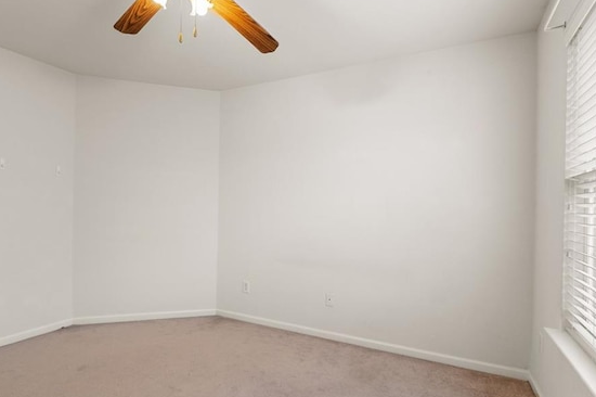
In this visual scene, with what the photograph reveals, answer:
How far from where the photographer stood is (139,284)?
3.65 metres

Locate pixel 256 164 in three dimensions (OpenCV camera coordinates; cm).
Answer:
(-43, -34, 373)

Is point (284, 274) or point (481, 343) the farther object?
point (284, 274)

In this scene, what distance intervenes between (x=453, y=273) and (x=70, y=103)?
12.2ft

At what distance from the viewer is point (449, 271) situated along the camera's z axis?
2812 mm

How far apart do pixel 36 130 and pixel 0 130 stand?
302 millimetres

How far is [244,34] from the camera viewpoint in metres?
2.07

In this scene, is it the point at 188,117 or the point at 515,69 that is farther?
the point at 188,117

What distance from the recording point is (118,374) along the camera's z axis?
2.40m

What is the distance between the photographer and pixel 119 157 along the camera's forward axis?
11.9 feet

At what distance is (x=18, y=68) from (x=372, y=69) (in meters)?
2.99

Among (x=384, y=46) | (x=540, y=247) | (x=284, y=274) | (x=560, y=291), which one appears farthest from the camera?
(x=284, y=274)

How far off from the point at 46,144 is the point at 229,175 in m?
1.70

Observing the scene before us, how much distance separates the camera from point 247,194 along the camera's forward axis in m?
3.77

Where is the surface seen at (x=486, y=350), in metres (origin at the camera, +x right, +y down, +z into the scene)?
(1.34, 1.09, 2.67)

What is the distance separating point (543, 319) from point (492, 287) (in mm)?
415

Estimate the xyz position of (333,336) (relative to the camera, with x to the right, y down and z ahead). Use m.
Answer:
(0.31, 1.22, 3.23)

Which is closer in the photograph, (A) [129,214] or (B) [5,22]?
(B) [5,22]

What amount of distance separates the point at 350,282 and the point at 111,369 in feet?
6.43

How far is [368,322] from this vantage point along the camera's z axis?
122 inches

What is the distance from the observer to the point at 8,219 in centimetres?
295

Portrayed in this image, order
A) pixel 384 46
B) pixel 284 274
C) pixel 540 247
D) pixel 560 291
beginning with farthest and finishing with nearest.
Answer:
pixel 284 274
pixel 384 46
pixel 540 247
pixel 560 291

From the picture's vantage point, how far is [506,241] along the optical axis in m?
2.65
